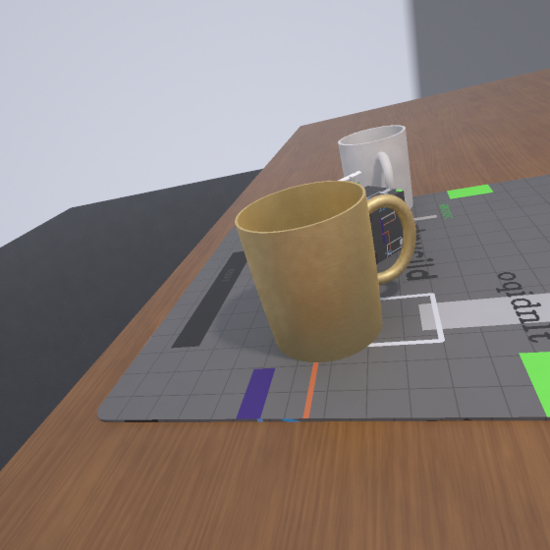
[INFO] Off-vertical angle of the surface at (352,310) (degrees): 2
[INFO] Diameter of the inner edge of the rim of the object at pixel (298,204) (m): 0.090
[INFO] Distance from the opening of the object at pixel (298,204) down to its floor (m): 0.100
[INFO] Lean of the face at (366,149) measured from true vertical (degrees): 0
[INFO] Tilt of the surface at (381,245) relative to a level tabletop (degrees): 90
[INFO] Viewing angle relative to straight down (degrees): 63
